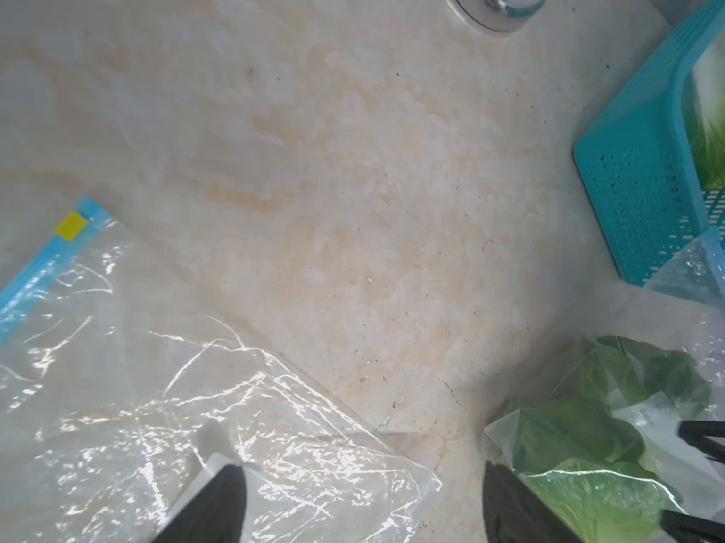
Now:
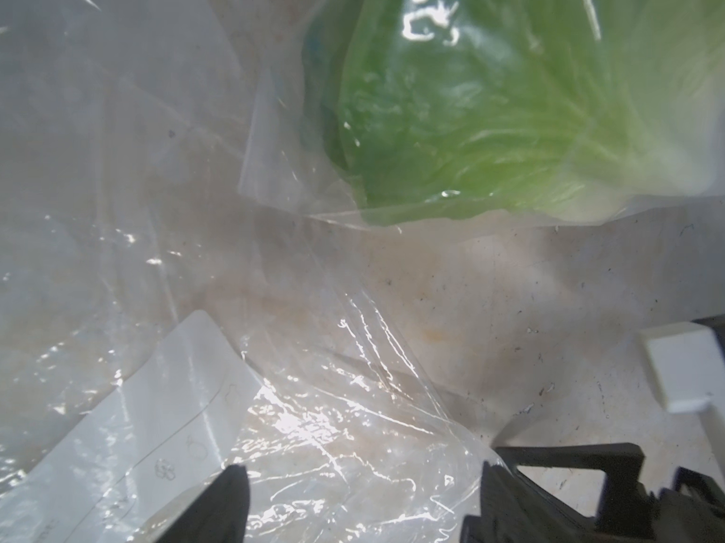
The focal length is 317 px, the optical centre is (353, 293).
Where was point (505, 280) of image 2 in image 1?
[334, 333]
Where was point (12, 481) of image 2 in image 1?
out of view
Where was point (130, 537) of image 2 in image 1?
out of view
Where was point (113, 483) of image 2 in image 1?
out of view
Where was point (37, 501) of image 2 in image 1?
out of view
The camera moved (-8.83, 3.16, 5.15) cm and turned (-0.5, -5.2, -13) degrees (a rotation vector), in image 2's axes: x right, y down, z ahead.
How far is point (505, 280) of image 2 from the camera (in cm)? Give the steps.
In image 1: (334, 333)
Lens distortion: small
With the camera's turn undone = (334, 333) rotated by (0.5, 5.2, 13) degrees = (354, 328)
Shift in x = 354 - 505 = -151 px
Pixels from centre = 354 - 353 = 1 px
Depth = (focal length * move right - pixels from centre * move ahead) / shift = (317 * (-8.83) - 1 * 5.15) / (-151) = (-2799.11 - 5.15) / (-151) = -2804.26 / (-151) = 18.6 cm
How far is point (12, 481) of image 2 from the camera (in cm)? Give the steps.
In image 1: out of view, so can't triangulate
Estimated depth: about 12.3 cm
